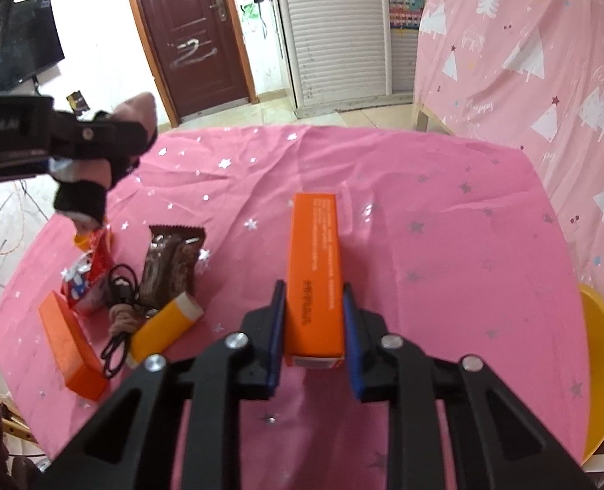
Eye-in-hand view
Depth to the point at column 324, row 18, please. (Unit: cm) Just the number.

132.5

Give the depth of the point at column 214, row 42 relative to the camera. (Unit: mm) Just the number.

1812

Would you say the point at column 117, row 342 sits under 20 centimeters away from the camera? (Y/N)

Y

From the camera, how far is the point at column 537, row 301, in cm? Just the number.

11.3

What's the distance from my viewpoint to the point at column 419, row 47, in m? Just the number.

1.106

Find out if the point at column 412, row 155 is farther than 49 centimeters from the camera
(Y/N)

N

